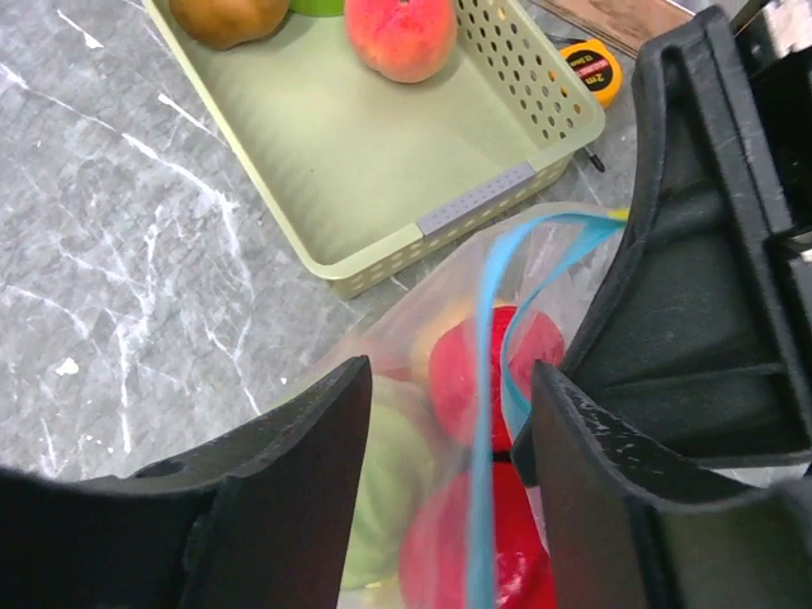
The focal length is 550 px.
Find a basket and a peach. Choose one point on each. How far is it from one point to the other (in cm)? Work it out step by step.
Basket: at (387, 164), depth ≈ 41.0 cm
Peach: at (402, 31), depth ≈ 37.3 cm
Gap in the image plane ≈ 8.3 cm
Depth gap = 41.0 - 37.3 = 3.7 cm
Total distance = sqrt(gap in the image plane^2 + depth gap^2) = sqrt(8.3^2 + 3.7^2) = 9.1 cm
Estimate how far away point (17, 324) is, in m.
0.352
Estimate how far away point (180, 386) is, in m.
0.353
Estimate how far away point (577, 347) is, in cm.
14.4
